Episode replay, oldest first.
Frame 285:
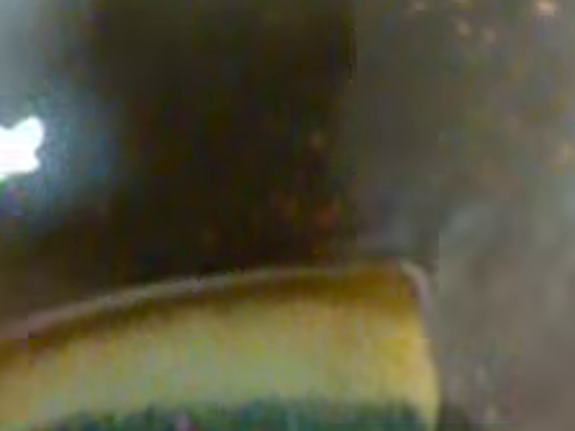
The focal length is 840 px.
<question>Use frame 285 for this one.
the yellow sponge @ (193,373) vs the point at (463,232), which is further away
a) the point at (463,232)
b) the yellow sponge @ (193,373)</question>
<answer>a</answer>
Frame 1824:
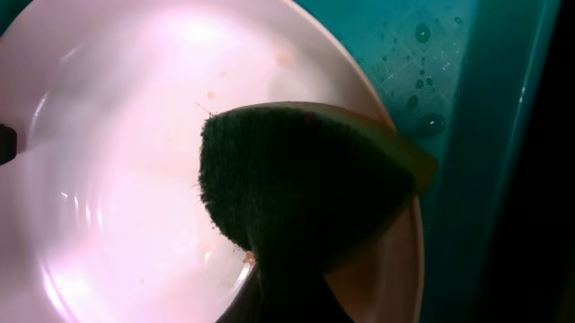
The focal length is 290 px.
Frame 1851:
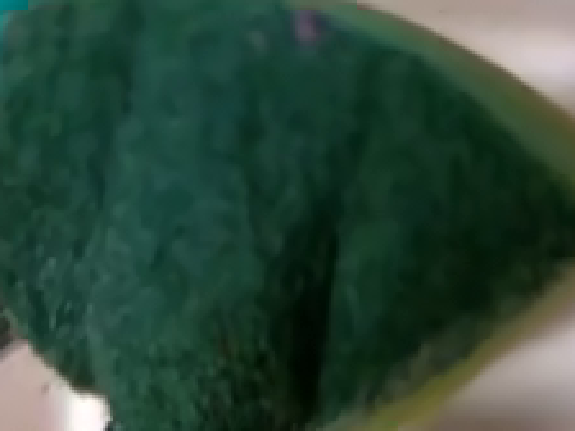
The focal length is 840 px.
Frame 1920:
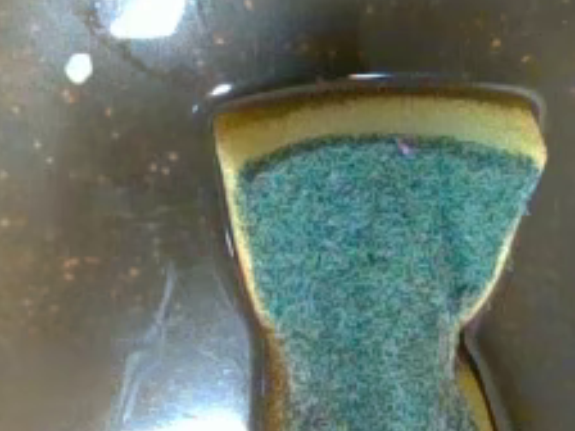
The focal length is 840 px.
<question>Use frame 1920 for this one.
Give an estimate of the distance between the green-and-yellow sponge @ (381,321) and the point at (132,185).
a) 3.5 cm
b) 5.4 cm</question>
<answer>b</answer>
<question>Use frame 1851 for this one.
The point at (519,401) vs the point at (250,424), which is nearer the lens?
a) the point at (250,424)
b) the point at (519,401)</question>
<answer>a</answer>
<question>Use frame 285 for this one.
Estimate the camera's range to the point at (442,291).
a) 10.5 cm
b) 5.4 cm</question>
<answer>a</answer>
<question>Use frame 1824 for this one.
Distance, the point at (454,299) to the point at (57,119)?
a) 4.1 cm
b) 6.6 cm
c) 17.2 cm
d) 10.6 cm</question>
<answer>c</answer>
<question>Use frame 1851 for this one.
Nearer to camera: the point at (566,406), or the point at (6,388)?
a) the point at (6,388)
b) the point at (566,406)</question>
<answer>b</answer>
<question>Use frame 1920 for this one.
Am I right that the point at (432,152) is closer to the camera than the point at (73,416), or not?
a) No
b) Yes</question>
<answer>b</answer>
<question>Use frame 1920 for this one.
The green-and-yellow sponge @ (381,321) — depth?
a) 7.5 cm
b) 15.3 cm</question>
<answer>b</answer>
